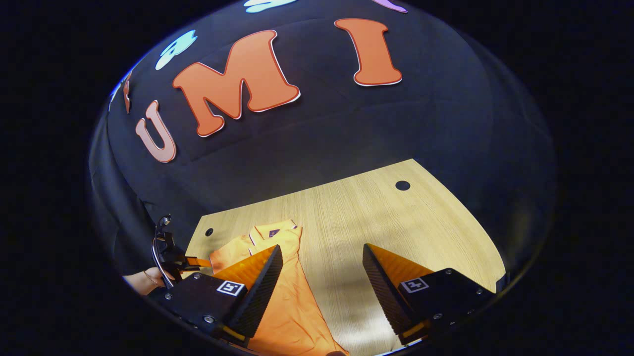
distance from the spot at pixel (x=324, y=302) to the spot at pixel (x=423, y=91)?
Options: 71 centimetres | 45 centimetres
Answer: 71 centimetres
distance from the spot at pixel (x=366, y=79) to the spot at pixel (x=254, y=156)?
Options: 44 centimetres | 69 centimetres | 28 centimetres | 18 centimetres
Answer: 44 centimetres
distance from the spot at pixel (x=381, y=93) to the spot at pixel (x=294, y=131)?
Options: 6 centimetres | 62 centimetres | 14 centimetres | 29 centimetres
Answer: 29 centimetres
Quick one: the spot at pixel (x=324, y=302) nearer the lens than the spot at pixel (x=423, y=91)?
Options: No | Yes
Answer: Yes
Give me the range from the camera to the spot at pixel (x=294, y=131).
Options: 29 centimetres | 45 centimetres | 68 centimetres
Answer: 45 centimetres
Which one is closer to the lens, the spot at pixel (x=254, y=156) or the spot at pixel (x=381, y=93), in this image?
Options: the spot at pixel (x=254, y=156) | the spot at pixel (x=381, y=93)
Answer: the spot at pixel (x=381, y=93)
At what distance from the camera does the spot at pixel (x=366, y=79) appear?
Options: 33 centimetres | 57 centimetres
Answer: 33 centimetres
